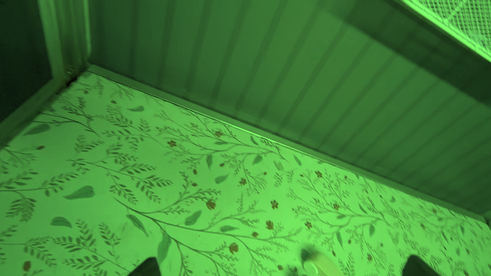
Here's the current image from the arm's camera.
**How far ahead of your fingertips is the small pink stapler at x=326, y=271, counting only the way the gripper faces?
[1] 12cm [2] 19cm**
2

